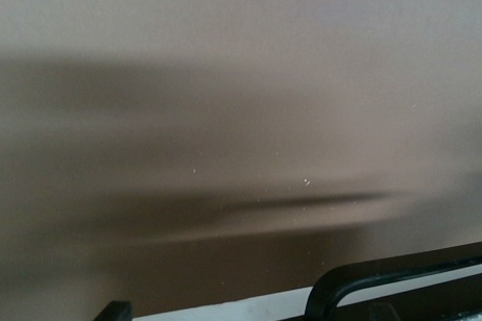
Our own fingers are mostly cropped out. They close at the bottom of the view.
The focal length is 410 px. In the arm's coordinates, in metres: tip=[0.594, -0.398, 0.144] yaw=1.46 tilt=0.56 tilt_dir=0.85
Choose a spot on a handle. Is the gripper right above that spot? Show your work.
Handle: at (344, 279)
Where the gripper would land: (162, 171)
Gap right in the image ≈ 0.055 m
Gap up in the image ≈ -0.013 m
Image right, in the arm's axes = (cos(yaw), sin(yaw)) = (cos(1.46), sin(1.46)) = (0.111, 0.994)
Image up, in the arm's axes = (-sin(yaw), cos(yaw)) = (-0.994, 0.111)
Move = gap right × image right + gap up × image up = 0.055 × (0.111, 0.994) + (-0.013) × (-0.994, 0.111) = (0.019, 0.053) m
Target = tip + move = (0.594, -0.398) + (0.019, 0.053) = (0.613, -0.345) m
Distance to move = √(0.019² + 0.053²) = 0.056 m
Lined up (within 0.02 m)? 0.056 ≥ 0.02, so no
